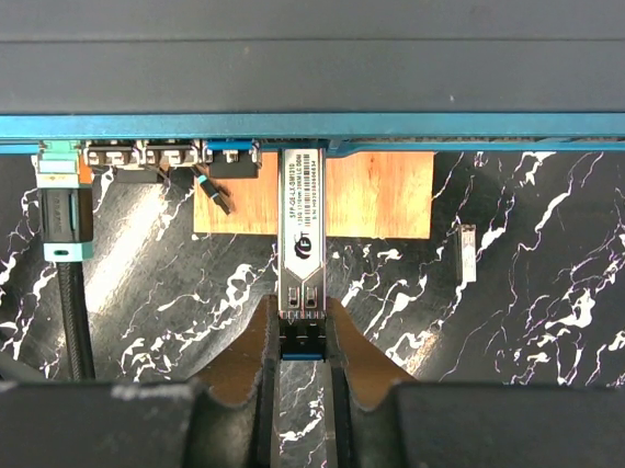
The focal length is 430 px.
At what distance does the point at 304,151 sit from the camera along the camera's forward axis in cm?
12.1

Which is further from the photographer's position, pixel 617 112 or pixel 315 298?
pixel 315 298

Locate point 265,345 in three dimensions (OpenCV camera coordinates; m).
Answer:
(-0.011, 0.026, 0.097)

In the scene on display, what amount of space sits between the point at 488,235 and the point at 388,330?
0.449 ft

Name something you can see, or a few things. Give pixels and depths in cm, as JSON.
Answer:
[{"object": "plug", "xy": [303, 229], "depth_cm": 12.3}, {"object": "teal connector", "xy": [65, 213], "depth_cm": 11.6}]

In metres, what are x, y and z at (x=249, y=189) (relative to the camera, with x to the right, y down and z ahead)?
(-0.058, -0.041, 0.396)

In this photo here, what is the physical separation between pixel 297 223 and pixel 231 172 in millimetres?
25

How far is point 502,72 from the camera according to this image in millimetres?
97

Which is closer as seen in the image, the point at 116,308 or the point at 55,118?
the point at 55,118

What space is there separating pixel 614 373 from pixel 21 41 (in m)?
0.548

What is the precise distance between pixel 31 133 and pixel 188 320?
341 millimetres

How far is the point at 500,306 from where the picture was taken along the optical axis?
0.430 metres

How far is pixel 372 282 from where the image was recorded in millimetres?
422

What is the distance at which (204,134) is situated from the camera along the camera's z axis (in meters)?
0.097

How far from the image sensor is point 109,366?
0.412 m

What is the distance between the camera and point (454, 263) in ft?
1.396

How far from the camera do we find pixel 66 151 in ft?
0.383

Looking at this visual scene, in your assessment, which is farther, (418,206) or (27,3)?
(418,206)
